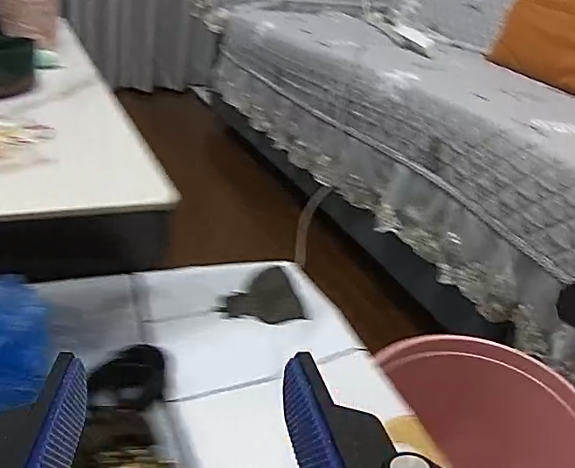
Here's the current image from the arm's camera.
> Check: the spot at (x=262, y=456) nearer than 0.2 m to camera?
no
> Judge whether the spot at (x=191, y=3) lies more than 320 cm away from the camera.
no
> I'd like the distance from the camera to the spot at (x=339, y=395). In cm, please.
34.3 cm
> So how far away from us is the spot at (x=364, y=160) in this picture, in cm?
104.0 cm
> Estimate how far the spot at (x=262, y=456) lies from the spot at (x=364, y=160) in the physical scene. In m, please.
0.806 m
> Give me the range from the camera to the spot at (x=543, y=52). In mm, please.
1183 mm
